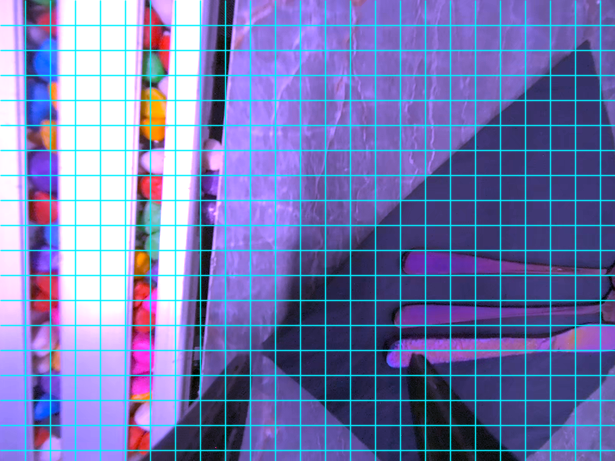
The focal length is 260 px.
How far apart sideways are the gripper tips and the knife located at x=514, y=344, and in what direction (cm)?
Right 11.0 centimeters.

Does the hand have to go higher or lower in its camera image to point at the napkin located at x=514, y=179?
Up.

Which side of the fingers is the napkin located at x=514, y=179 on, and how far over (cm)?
Right 9.5 centimeters.

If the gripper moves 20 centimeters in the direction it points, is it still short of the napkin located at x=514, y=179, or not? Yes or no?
No.

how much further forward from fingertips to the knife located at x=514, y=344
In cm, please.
Roughly 4.2 centimeters.

